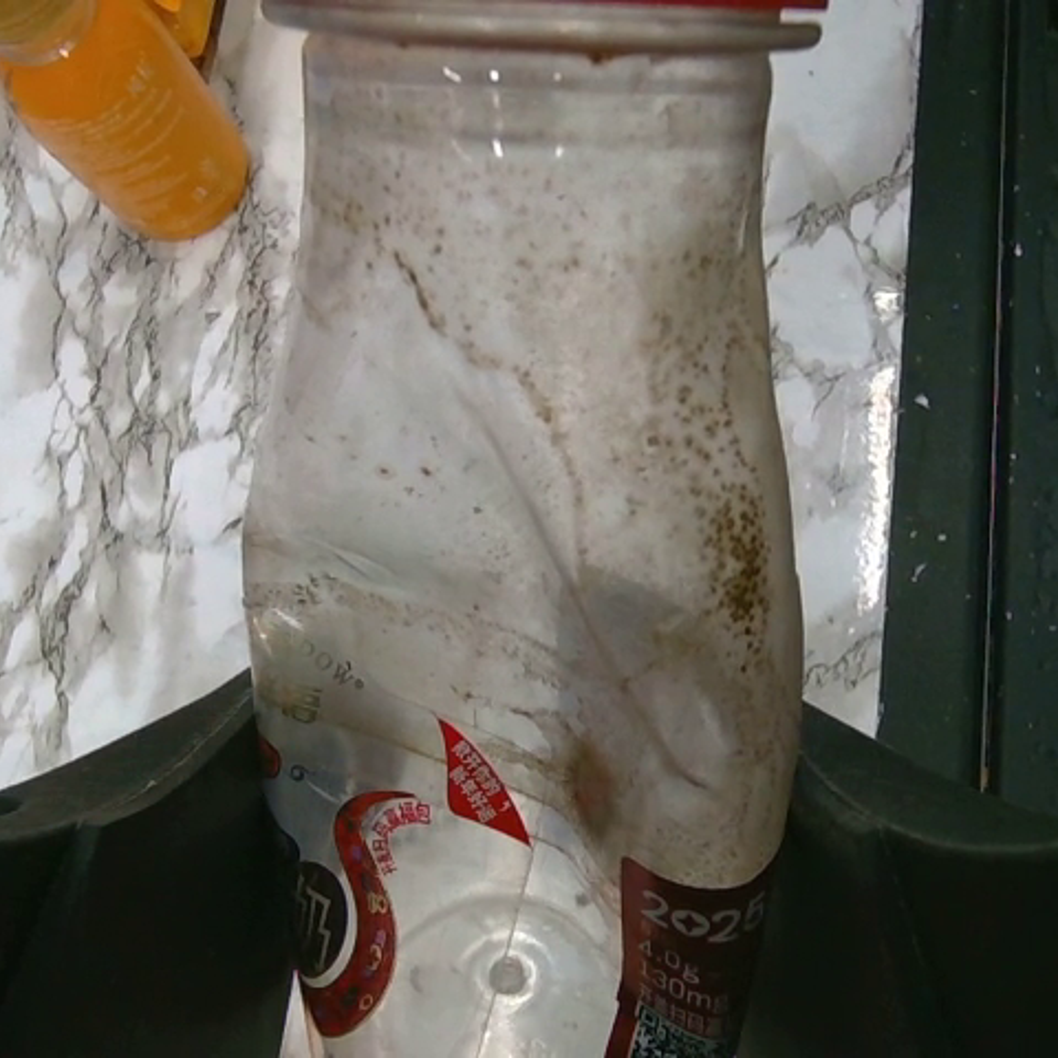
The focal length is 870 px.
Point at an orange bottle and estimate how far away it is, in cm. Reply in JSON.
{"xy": [104, 87], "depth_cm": 29.5}
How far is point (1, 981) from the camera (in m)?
0.061
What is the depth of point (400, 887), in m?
0.097
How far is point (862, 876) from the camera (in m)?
0.067
